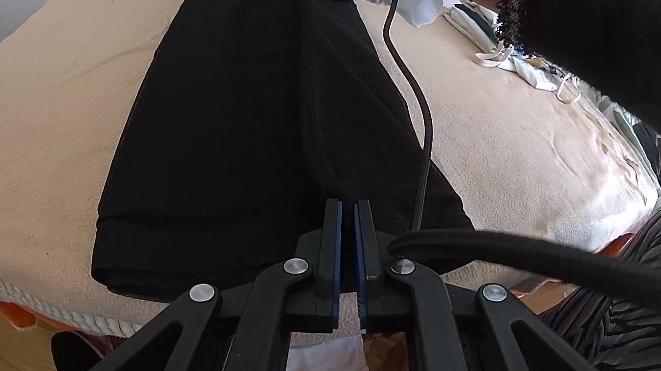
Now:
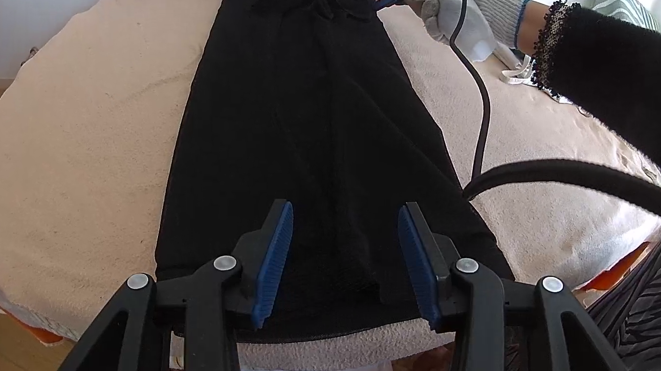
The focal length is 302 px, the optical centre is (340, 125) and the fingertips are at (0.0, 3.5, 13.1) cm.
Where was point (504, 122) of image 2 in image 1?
[475, 100]
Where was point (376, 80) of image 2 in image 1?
[342, 52]
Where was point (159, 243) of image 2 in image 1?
[102, 199]
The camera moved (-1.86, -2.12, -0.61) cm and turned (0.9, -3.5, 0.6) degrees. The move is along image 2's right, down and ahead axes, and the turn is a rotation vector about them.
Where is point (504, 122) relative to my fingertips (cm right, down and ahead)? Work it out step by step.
Same point in image 1: (475, 100)
Lens distortion: too large to triangulate
Estimated depth ≈ 31.4 cm
Right of the camera ≈ 19.0 cm
Down from the camera ≈ -0.4 cm
From the fingertips = (right, down, depth) - fingertips = (19.0, -0.4, 31.4) - (0.0, 3.5, 13.1) = (19.0, -3.9, 18.3) cm
Between the fingers? no
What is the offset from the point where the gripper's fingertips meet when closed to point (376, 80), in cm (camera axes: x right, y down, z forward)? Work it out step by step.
Same point in image 1: (342, 52)
Lens distortion: small
Without the rotation = (342, 52) rotated by (-0.9, 3.5, -0.6) degrees = (360, 57)
Disparity in y = 57 - 80 = -23 px
Pixels from centre = 57 - 125 = -68 px
Depth = (focal length * move down - pixels from centre * move ahead) / disparity = (302 * (-2.12) - (-68) * (-0.61)) / (-23) = (-640.24 - 41.48) / (-23) = -681.72 / (-23) = 29.6 cm
Right of the camera = (x - centre x) * depth / focal length = (376 - 340) * 29.6 / 302 = 3.5 cm
Down from the camera = (y - centre y) * depth / focal length = (80 - 125) * 29.6 / 302 = -4.4 cm
From the fingertips = (right, down, depth) - fingertips = (3.5, -4.4, 29.6) - (0.0, 3.5, 13.1) = (3.5, -7.9, 16.5) cm
Between the fingers? no
